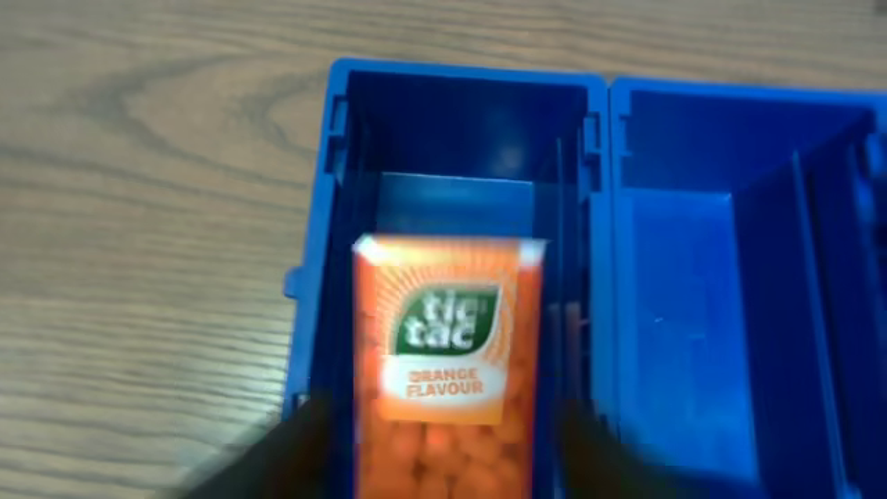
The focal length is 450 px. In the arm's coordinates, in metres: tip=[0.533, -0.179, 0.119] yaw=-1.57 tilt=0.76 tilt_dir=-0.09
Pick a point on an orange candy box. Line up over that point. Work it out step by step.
Orange candy box: pixel (444, 368)
Going straight down, the gripper lands at: (435, 417)
Offset right in the picture ≈ 0.001 m
Offset up in the picture ≈ 0.009 m
Picture right, in the arm's axes = (cos(yaw), sin(yaw)) = (cos(-1.57), sin(-1.57)) = (0.001, -1.000)
Picture up, in the arm's axes = (-sin(yaw), cos(yaw)) = (1.000, 0.001)
Move = offset right * picture right + offset up * picture up = 0.001 * (0.001, -1.000) + 0.009 * (1.000, 0.001) = (0.009, -0.001) m
Target = tip + move = (0.533, -0.179) + (0.009, -0.001) = (0.542, -0.180) m
Length of the move = sqrt(0.009^2 + (-0.001)^2) = 0.009 m
Lined up before the move (within 0.02 m)? 0.009 < 0.02, so yes
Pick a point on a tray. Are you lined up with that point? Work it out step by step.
Tray: pixel (599, 208)
Going straight down, the gripper lands at: (435, 417)
Offset right in the picture ≈ 0.052 m
Offset up in the picture ≈ 0.063 m
Picture right, in the arm's axes = (cos(yaw), sin(yaw)) = (cos(-1.57), sin(-1.57)) = (0.001, -1.000)
Picture up, in the arm's axes = (-sin(yaw), cos(yaw)) = (1.000, 0.001)
Move = offset right * picture right + offset up * picture up = 0.052 * (0.001, -1.000) + 0.063 * (1.000, 0.001) = (0.063, -0.052) m
Target = tip + move = (0.533, -0.179) + (0.063, -0.052) = (0.596, -0.231) m
Length of the move = sqrt(0.063^2 + (-0.052)^2) = 0.082 m
Lined up (within 0.02 m)? 0.082 >= 0.02, so no
